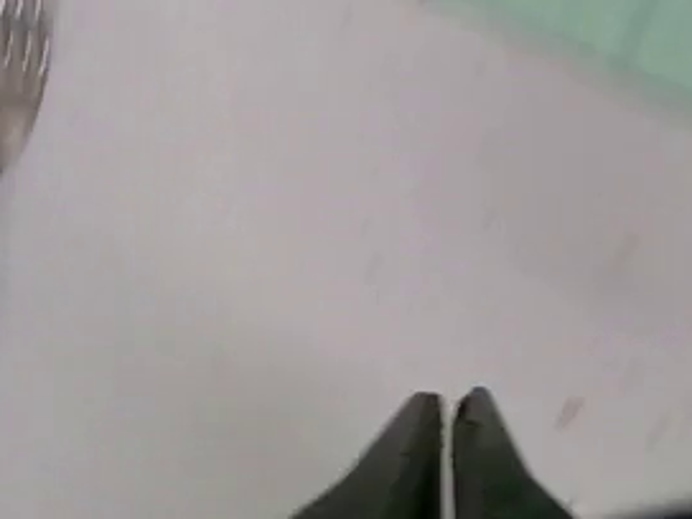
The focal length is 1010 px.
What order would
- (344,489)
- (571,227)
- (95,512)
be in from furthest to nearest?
(95,512)
(571,227)
(344,489)

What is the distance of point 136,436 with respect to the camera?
319 millimetres

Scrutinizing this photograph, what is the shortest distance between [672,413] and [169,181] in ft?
0.542

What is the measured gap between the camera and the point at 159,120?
320 millimetres

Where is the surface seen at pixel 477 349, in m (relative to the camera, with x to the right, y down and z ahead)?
(0.037, 0.026, 0.282)

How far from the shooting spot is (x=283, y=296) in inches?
11.96

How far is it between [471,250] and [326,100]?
2.47 inches

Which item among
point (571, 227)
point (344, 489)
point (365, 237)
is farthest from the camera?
point (365, 237)

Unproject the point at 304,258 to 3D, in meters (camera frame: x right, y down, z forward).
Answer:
(-0.012, 0.000, 0.302)

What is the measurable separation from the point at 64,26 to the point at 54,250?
0.232ft

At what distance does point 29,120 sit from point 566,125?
172 millimetres

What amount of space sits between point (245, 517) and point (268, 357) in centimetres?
4.8

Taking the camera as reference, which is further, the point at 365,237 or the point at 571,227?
the point at 365,237

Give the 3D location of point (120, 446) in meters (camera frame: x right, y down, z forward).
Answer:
(-0.068, 0.058, 0.320)

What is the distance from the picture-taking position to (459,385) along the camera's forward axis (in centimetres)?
28.4

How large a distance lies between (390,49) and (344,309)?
77 millimetres

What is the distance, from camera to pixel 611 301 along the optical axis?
0.885ft

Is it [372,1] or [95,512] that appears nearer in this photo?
[372,1]

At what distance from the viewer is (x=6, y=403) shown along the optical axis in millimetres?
335

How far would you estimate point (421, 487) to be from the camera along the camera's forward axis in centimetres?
10.5

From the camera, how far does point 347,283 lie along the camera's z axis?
0.974 ft

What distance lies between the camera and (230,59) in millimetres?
313

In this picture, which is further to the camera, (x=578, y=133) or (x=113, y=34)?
(x=113, y=34)
